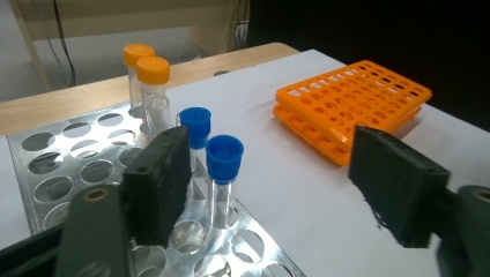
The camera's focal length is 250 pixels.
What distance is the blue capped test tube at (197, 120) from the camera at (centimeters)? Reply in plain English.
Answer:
Close to 13.4cm.
